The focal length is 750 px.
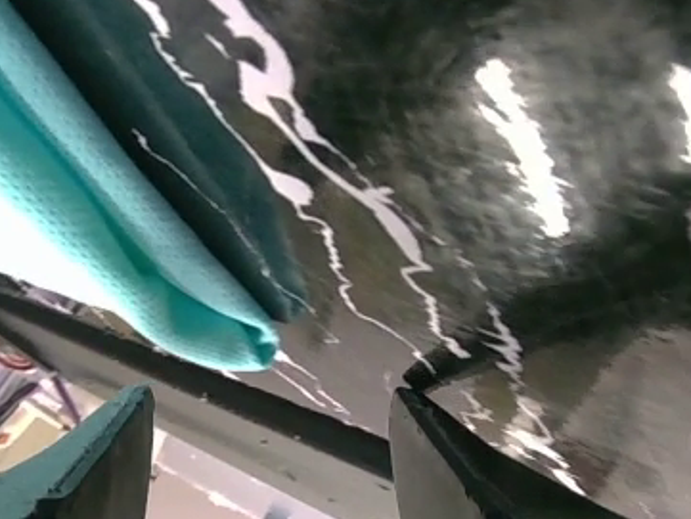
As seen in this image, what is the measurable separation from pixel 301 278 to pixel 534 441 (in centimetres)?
5.2

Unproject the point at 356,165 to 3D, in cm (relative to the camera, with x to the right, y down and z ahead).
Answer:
(0.1, -1.1, 8.8)

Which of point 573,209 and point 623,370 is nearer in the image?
point 573,209

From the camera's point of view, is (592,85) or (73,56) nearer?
(592,85)

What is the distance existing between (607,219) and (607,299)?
0.049 feet

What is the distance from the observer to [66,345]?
374 millimetres

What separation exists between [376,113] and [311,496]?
300 mm

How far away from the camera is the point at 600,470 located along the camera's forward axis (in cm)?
13.2

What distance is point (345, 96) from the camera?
77 millimetres

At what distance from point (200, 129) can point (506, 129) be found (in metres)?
0.046

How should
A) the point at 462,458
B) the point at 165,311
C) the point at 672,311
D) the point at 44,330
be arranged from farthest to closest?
the point at 44,330, the point at 165,311, the point at 462,458, the point at 672,311

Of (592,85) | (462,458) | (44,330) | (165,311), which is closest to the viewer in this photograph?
(592,85)

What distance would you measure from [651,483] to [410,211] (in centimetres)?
6.8

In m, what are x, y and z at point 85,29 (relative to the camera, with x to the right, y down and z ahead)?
(-0.033, -0.029, 0.093)

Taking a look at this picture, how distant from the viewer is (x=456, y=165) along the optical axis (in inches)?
3.07

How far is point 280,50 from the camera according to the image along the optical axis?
0.077 meters

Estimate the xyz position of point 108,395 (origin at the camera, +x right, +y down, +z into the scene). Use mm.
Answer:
(-147, 84, 449)

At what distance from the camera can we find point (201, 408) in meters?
0.308

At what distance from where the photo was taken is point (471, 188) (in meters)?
0.080

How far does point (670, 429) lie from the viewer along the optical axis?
10.4cm

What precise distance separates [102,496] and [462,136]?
0.069m

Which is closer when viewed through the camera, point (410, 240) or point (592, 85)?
point (592, 85)

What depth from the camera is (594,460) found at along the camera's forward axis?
129 mm
